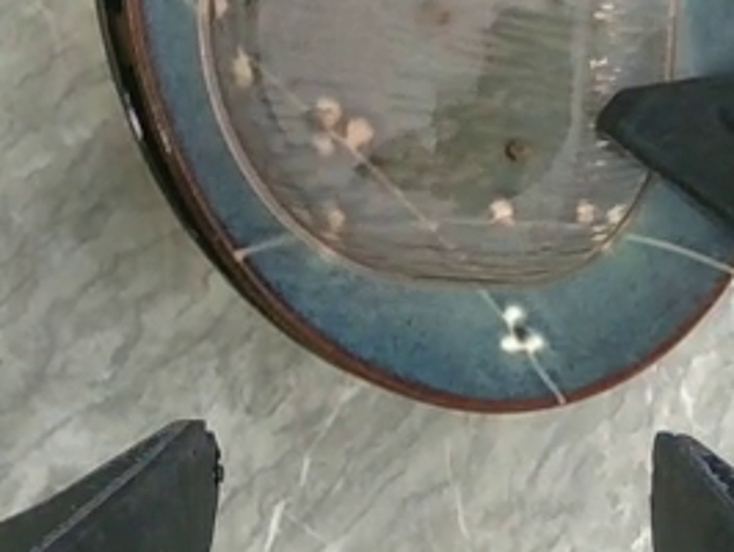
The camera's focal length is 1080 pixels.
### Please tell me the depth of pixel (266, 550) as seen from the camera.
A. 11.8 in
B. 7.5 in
A.

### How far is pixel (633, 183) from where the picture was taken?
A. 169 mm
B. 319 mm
B.

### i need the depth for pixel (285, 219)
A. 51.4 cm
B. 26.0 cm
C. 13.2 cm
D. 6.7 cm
B.

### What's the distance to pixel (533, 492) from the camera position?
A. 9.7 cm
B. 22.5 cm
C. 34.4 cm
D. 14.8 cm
C.

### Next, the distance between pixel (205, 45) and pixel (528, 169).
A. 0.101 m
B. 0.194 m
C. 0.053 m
A.

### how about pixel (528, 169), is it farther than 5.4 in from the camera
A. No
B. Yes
B.

